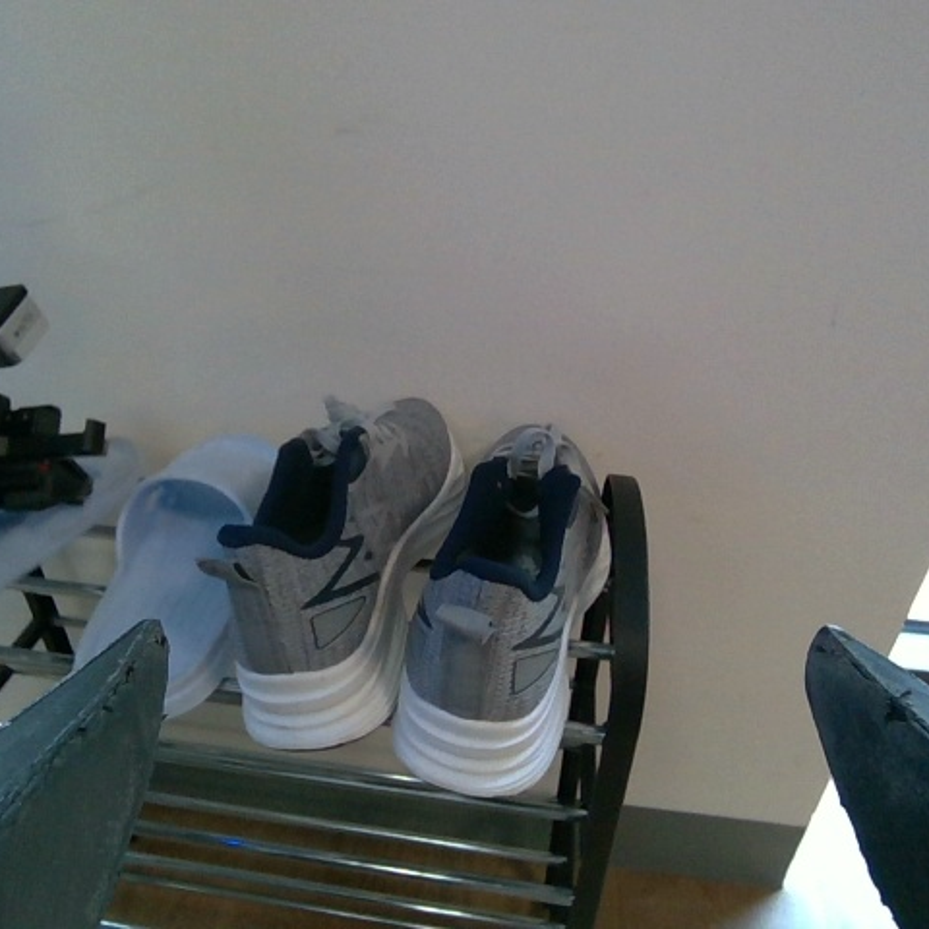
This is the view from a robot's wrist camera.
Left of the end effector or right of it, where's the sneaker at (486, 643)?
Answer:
Right for the sneaker at (486, 643).
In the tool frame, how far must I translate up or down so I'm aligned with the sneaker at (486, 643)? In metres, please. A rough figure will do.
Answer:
You'd move 0.15 m down.
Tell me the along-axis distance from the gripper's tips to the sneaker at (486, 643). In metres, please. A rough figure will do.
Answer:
Approx. 0.17 m.
